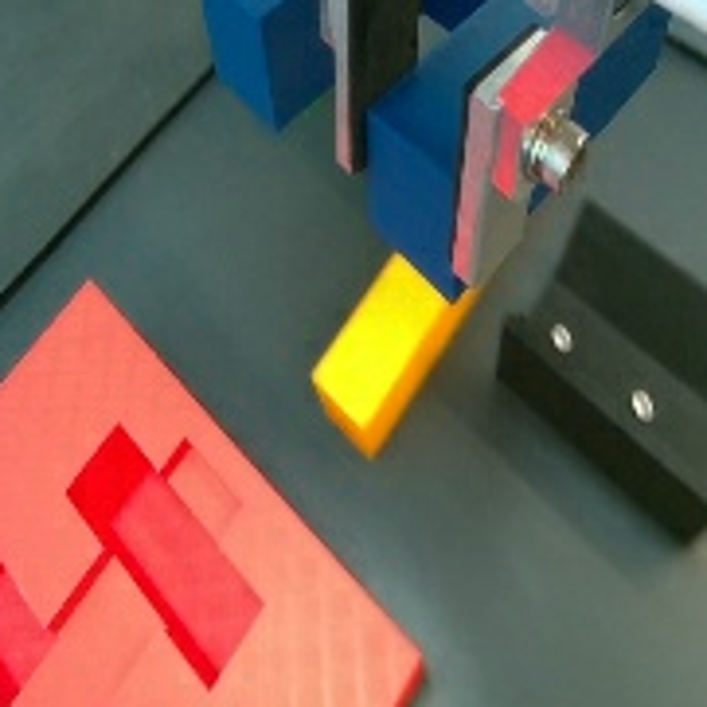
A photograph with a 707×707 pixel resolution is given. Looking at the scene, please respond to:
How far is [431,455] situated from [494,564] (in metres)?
0.05

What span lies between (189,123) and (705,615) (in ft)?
1.30

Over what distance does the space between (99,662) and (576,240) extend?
29.1 cm

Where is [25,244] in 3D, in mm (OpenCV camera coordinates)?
(-213, -54, 405)

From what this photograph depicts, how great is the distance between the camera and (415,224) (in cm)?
14.3

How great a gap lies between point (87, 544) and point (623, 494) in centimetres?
26.5

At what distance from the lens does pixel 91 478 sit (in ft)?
1.02

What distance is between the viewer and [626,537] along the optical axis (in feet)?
1.02

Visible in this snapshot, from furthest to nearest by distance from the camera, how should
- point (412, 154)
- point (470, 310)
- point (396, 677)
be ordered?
point (470, 310) > point (396, 677) > point (412, 154)

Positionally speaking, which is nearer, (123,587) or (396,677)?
(396,677)

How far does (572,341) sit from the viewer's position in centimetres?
34.2

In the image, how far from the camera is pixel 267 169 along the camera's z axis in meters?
0.42

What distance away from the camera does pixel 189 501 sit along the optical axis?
30.1 cm

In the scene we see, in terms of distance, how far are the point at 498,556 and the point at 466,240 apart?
0.22 m

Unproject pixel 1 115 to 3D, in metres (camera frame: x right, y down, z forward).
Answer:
(-0.222, -0.113, 0.391)

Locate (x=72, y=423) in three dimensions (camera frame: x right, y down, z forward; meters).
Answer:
(-0.139, 0.026, 0.312)

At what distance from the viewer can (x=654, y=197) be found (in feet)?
1.23

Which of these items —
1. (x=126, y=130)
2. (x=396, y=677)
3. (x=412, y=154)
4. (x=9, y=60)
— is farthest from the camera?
(x=126, y=130)

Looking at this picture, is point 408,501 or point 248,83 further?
point 408,501

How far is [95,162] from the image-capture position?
42.0cm

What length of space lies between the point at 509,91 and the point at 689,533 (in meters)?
0.26

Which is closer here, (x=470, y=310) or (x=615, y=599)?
(x=615, y=599)

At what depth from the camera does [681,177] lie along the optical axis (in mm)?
376
